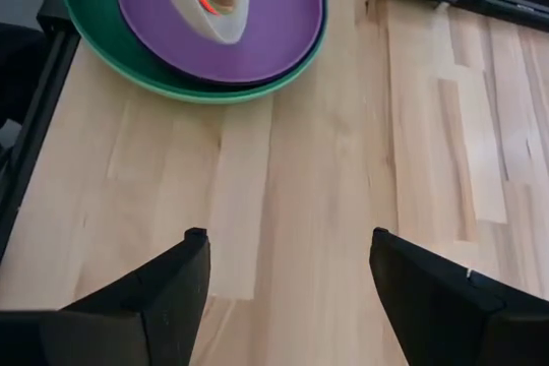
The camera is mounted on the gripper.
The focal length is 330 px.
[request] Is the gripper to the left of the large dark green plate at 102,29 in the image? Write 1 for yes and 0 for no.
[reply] 0
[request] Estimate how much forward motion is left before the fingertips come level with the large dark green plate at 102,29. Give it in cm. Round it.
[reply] 23
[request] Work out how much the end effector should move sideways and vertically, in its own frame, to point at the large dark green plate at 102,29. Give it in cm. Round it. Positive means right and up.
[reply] [-16, 8]
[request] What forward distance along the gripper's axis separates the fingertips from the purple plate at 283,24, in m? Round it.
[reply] 0.27
